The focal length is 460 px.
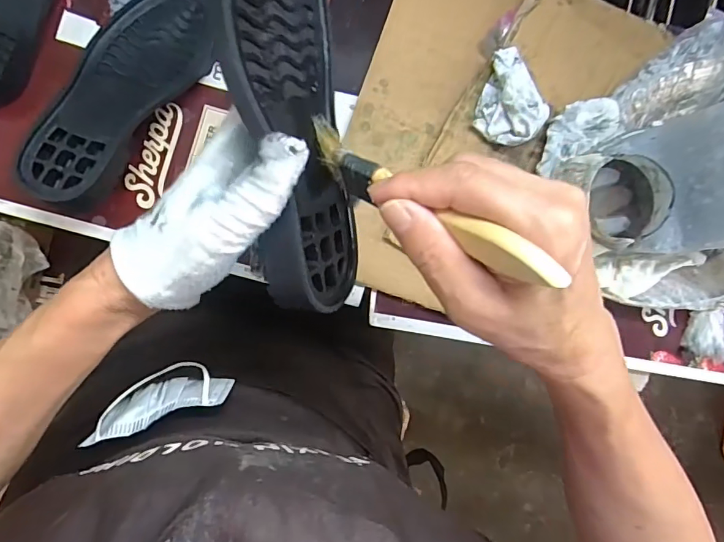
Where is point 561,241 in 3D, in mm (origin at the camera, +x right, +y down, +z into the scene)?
(73, -11, 169)

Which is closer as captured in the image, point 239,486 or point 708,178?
point 239,486

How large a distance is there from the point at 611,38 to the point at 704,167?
0.570 ft

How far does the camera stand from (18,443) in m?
0.253

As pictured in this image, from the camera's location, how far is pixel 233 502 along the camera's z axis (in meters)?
0.163

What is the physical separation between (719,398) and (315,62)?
1508 mm

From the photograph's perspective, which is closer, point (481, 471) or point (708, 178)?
point (708, 178)

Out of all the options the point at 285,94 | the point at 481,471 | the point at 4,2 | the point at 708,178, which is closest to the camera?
the point at 285,94

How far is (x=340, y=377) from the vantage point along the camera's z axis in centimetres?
42.4

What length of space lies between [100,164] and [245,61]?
182mm

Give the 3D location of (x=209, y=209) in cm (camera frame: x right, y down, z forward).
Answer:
(-6.9, -2.8, 21.0)

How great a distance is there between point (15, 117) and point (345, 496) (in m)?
0.397

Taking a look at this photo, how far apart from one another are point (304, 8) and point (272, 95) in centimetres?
5.9

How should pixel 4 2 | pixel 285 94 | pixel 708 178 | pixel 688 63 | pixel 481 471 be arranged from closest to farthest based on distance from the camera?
pixel 285 94, pixel 708 178, pixel 4 2, pixel 688 63, pixel 481 471

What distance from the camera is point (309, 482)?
19.4cm

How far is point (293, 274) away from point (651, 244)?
294 millimetres

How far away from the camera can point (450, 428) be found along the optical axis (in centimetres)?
122.6

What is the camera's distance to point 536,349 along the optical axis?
198 millimetres

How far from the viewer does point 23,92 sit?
375 mm

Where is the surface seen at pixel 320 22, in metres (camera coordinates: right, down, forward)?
(-0.023, -0.135, 0.250)

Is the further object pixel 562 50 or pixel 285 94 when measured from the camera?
pixel 562 50

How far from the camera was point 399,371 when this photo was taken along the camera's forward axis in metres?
1.190

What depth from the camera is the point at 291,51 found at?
9.20 inches
